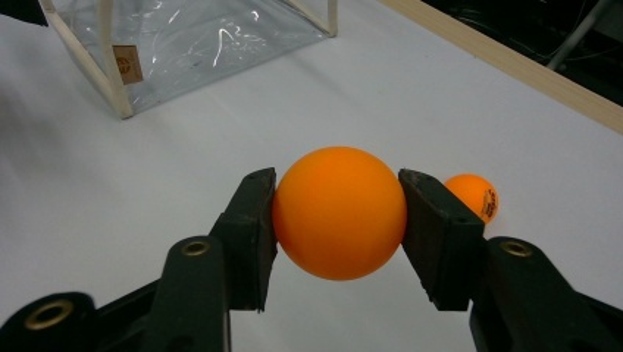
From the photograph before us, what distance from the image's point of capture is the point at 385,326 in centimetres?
19.3

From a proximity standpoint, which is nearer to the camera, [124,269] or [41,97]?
[124,269]

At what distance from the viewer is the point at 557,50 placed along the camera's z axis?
1.384m

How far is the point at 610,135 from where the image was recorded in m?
0.307

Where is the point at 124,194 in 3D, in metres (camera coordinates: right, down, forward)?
(-0.137, 0.014, 0.233)

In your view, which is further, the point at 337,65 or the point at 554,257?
the point at 337,65

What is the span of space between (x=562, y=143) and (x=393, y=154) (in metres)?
0.167

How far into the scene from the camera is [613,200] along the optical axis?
0.861 feet

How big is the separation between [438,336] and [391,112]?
19.5 cm

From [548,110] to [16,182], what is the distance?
1.548ft

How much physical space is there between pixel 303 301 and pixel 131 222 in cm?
13.0

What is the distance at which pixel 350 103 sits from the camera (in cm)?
30.9

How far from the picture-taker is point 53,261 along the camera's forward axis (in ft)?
0.659

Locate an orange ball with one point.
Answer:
(338, 213)

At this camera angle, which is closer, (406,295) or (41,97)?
(406,295)

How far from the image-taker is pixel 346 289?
0.204 metres

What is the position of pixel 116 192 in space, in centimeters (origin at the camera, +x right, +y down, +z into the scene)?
(-14.3, 1.3, 23.3)

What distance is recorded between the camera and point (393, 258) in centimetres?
21.9
